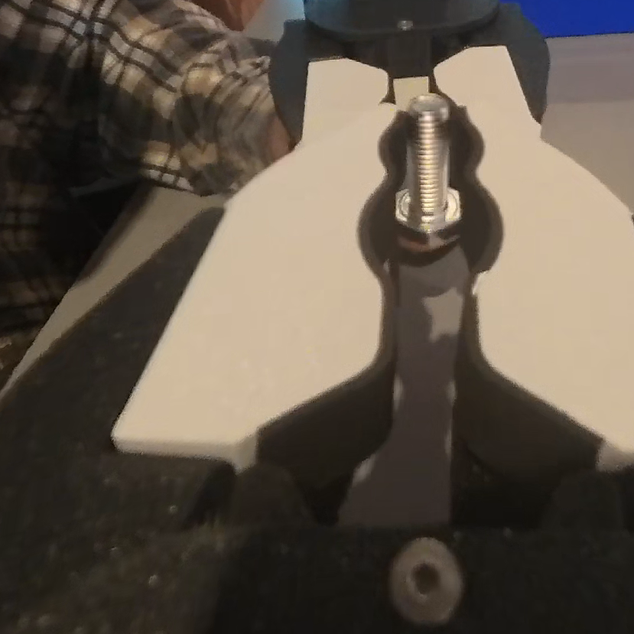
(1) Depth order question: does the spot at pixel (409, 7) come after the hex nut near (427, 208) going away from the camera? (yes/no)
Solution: Yes.
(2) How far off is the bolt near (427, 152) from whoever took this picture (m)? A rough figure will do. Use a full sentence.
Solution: From the viewpoint of this photo, the bolt near (427, 152) is 0.13 m away.
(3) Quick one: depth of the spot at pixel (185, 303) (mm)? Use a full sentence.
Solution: The spot at pixel (185, 303) appears at a camera distance of 85 mm.
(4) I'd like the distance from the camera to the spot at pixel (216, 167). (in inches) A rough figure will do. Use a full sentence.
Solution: From the lens, the spot at pixel (216, 167) is about 15 in away.
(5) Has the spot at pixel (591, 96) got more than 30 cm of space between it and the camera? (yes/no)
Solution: Yes.
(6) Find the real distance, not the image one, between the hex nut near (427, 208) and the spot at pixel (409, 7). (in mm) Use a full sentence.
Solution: The direct distance between the hex nut near (427, 208) and the spot at pixel (409, 7) works out to 106 mm.
